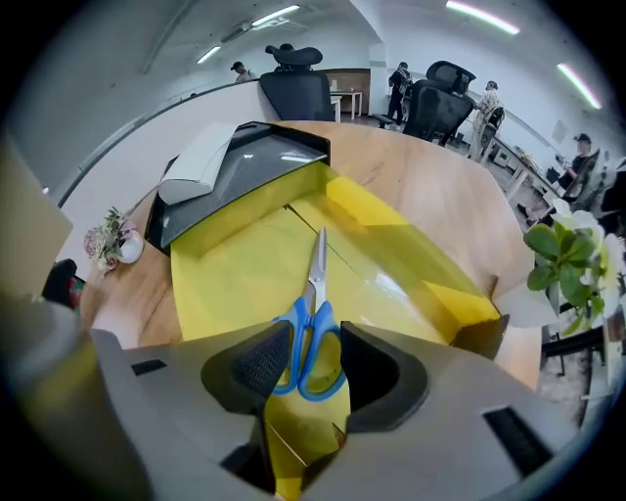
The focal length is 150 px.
Q: Give the range difference of the yellow tray seen at 235,264 relative to the spot at 339,301. Report lengths in centimeters.
A: 2.0
Q: What is the direct line distance between the spot at 271,142 and the spot at 355,250 in centimeters?
A: 18.7
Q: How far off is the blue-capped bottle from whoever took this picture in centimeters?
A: no blue-capped bottle in view
Q: The scissors are how far from the camera in centimeters?
A: 11.2
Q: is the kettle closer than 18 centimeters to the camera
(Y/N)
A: no kettle visible
